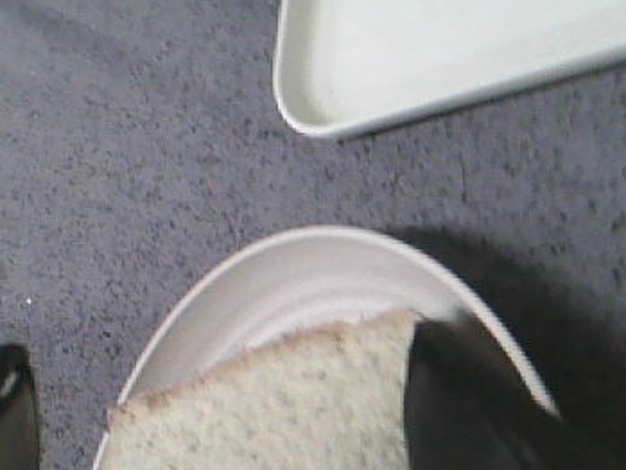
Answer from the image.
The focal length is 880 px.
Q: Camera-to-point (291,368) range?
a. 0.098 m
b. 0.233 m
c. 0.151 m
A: b. 0.233 m
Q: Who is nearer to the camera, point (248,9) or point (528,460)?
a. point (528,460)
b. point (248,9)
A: a. point (528,460)
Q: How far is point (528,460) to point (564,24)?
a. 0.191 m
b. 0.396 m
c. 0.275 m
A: a. 0.191 m
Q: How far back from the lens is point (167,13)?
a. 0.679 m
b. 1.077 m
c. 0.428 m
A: c. 0.428 m
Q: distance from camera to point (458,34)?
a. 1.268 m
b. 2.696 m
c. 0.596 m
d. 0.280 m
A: d. 0.280 m
